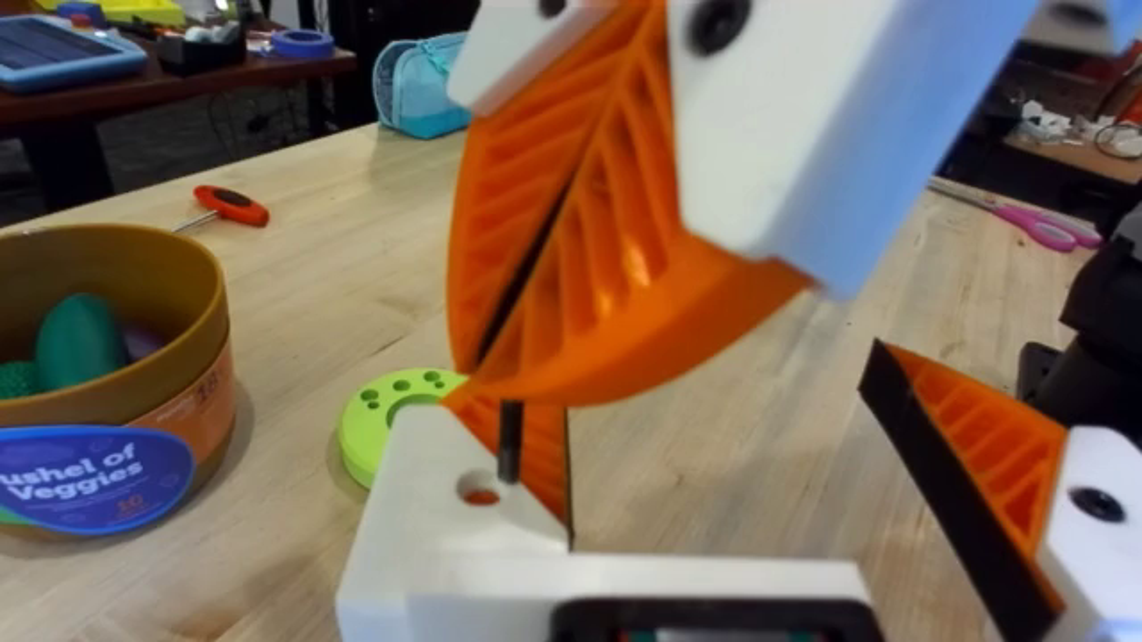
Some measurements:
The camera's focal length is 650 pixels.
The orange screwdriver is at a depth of 55 cm.
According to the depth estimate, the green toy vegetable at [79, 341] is 30 cm from the camera.
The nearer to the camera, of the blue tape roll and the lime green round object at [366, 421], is the lime green round object.
